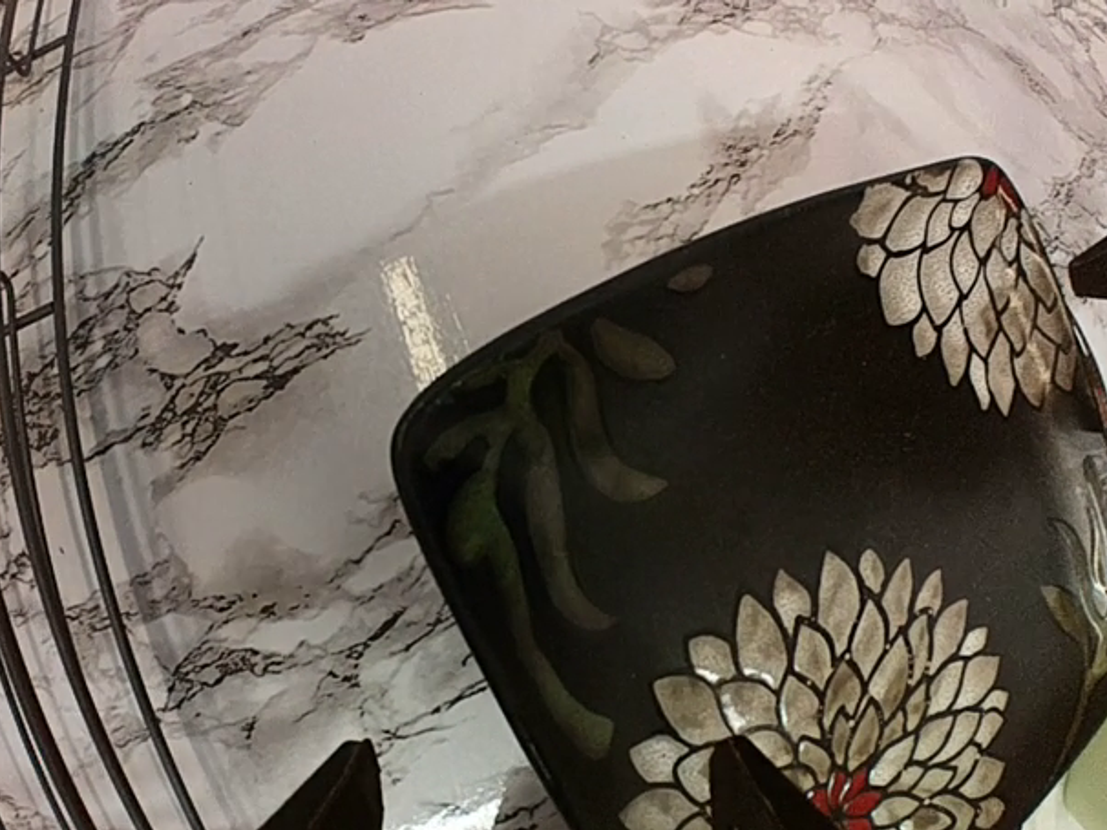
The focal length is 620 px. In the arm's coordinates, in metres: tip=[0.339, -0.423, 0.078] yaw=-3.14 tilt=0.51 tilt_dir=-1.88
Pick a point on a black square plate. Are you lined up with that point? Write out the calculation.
Black square plate: at (766, 512)
Where the gripper would land: (536, 750)
Gap right in the picture ≈ 0.052 m
Gap up in the picture ≈ 0.041 m
Picture right, in the arm's axes = (cos(yaw), sin(yaw)) = (cos(-3.14), sin(-3.14)) = (-1.000, -0.002)
Picture up, in the arm's axes = (-sin(yaw), cos(yaw)) = (0.002, -1.000)
Move = gap right × picture right + gap up × picture up = 0.052 × (-1.000, -0.002) + 0.041 × (0.002, -1.000) = (-0.052, -0.041) m
Target = tip + move = (0.339, -0.423) + (-0.052, -0.041) = (0.287, -0.464) m
Length of the move = √((-0.052)² + (-0.041)²) = 0.066 m
Lined up (within 0.02 m)? 0.066 ≥ 0.02, so no
